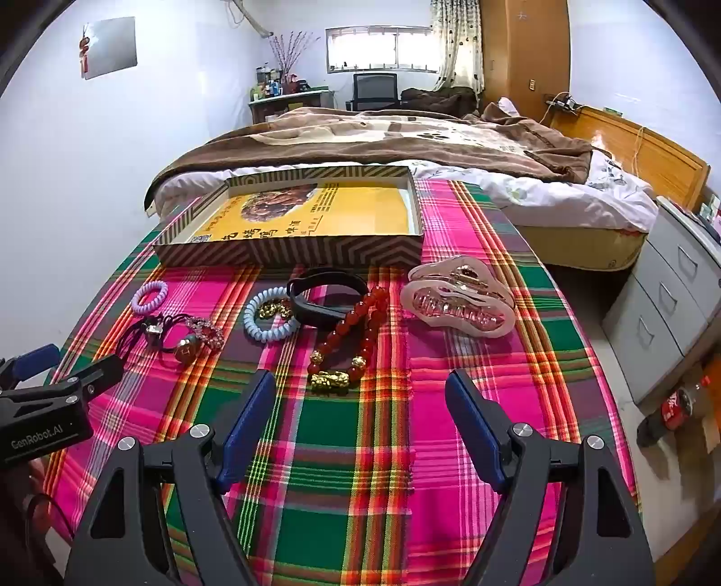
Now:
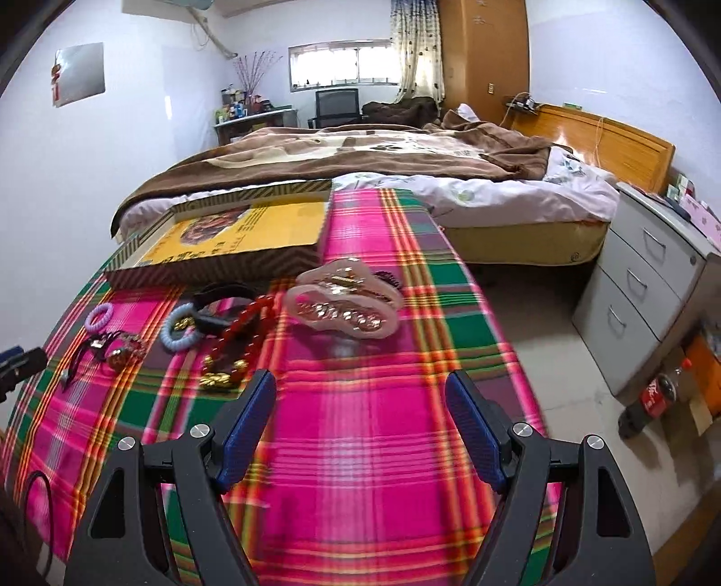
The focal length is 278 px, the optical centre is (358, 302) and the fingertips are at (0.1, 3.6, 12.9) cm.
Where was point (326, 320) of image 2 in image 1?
[446, 317]
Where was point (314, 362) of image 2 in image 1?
[436, 360]
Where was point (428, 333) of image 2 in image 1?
[531, 334]
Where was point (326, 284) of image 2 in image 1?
[449, 280]
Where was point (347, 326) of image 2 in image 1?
[465, 323]
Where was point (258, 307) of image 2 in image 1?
[375, 299]
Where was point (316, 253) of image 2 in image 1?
[420, 244]
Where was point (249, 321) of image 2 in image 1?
[364, 314]
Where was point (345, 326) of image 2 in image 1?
[463, 324]
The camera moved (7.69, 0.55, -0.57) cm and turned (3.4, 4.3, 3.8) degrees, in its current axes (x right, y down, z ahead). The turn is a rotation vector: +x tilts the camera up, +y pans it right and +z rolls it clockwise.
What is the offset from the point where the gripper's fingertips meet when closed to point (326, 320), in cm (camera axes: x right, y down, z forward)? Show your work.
Match in image 1: (446, 317)
Lens distortion: small
Without the rotation = (446, 317) rotated by (-3.4, -4.3, -3.8) degrees = (425, 328)
Parallax in x = 425 − 326 = 99 px
Pixels from centre = 425 − 358 = 67 px
Depth = (focal length × move right − pixels from centre × move ahead) ÷ parallax = (278 × 7.69 − 67 × (-0.57)) ÷ 99 = (2137.82 − (-38.19)) ÷ 99 = 2176.01 ÷ 99 = 22.0 cm
Right of the camera = (x − centre x) × depth ÷ focal length = (326 − 358) × 22.0 ÷ 278 = -2.5 cm
Down from the camera = (y − centre y) × depth ÷ focal length = (320 − 302) × 22.0 ÷ 278 = 1.4 cm
Offset = (right, down, depth) − fingertips = (-2.5, 1.4, 22.0) − (0.1, 3.6, 12.9) = (-2.6, -2.2, 9.1) cm
Between the fingers? no
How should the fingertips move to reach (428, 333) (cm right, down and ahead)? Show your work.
Match in image 1: (531, 334)
Lens distortion: too large to triangulate
Depth ≈ 21.4 cm
Right of the camera ≈ 5.6 cm
Down from the camera ≈ 2.4 cm
Offset = (right, down, depth) − fingertips = (5.6, 2.4, 21.4) − (0.1, 3.6, 12.9) = (5.5, -1.2, 8.5) cm
Between the fingers? no
